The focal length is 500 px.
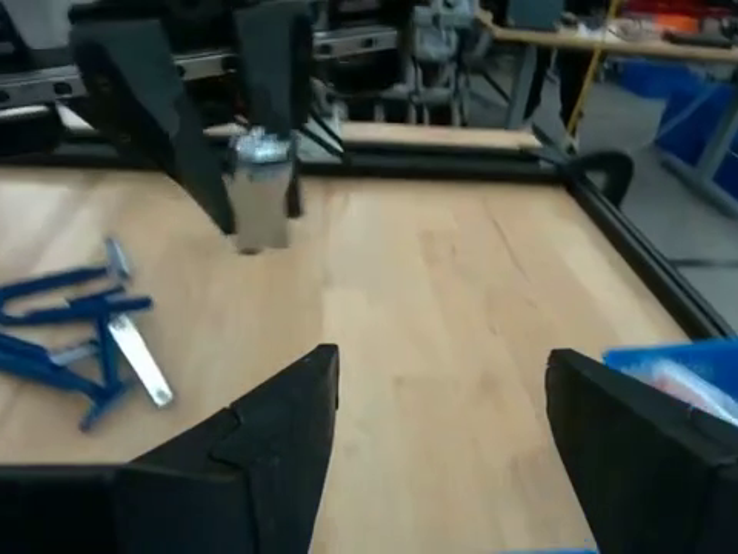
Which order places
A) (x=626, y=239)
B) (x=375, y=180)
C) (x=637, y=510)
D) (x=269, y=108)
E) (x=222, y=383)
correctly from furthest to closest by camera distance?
(x=375, y=180) > (x=626, y=239) > (x=222, y=383) > (x=269, y=108) > (x=637, y=510)

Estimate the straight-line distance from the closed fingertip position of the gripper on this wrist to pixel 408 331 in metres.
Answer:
0.278

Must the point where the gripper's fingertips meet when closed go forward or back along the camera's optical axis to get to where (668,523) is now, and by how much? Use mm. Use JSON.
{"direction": "back", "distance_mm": 45}

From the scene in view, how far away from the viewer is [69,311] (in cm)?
36.0

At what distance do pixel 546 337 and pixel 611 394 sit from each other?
0.331 metres

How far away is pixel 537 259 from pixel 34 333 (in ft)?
1.383

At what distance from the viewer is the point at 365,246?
476 mm

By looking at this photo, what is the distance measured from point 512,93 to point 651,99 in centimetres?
208.6

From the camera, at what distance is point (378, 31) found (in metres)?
0.219

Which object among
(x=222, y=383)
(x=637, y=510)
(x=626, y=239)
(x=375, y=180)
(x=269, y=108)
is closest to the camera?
(x=637, y=510)

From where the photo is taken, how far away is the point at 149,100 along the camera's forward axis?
17.3cm

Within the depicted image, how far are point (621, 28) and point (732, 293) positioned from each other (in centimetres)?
122.7

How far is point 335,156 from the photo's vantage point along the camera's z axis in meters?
0.587

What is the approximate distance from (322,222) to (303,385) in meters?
0.430

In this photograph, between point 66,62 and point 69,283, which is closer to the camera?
point 66,62

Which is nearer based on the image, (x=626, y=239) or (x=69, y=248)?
(x=69, y=248)

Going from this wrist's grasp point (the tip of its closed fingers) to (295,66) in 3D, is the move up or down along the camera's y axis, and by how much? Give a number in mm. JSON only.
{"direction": "up", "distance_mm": 101}

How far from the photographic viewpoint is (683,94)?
2.947 meters

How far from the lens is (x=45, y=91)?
0.186 m

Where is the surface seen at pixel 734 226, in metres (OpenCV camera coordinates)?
(1.853, -0.253, 2.420)

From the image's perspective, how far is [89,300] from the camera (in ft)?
1.223

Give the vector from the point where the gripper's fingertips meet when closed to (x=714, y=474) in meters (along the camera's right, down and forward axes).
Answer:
(0.025, 0.004, -0.053)

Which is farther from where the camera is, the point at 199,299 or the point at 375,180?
the point at 375,180

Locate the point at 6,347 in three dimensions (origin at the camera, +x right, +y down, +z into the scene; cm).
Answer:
(-23.6, 4.6, 33.2)

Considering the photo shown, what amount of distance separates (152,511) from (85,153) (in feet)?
1.994

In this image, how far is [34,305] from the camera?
14.90 inches

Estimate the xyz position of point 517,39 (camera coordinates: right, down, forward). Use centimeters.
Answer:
(58.4, -93.1, 192.0)
